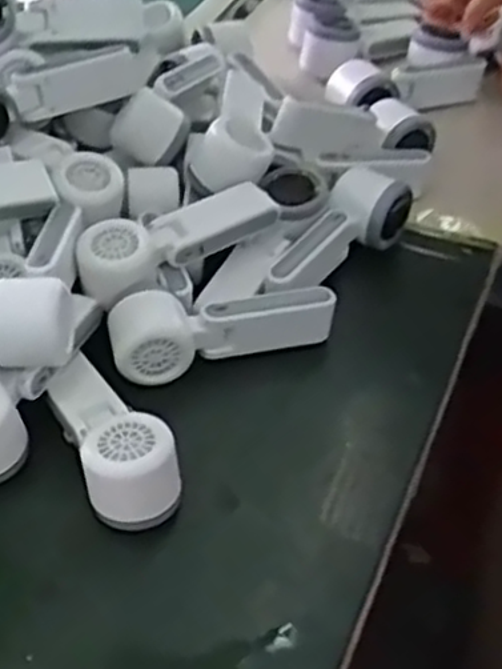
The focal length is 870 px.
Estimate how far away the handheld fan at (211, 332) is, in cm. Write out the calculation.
Edge pixels: (109, 337), (329, 334)
Real size: about 16.5 cm
Size in pixels = sqrt((329 - 109)^2 + (337 - 334)^2) = 220 px
Distance = focal length * real size / size in pixels = 870 * 16.5 / 220 = 65.2 cm
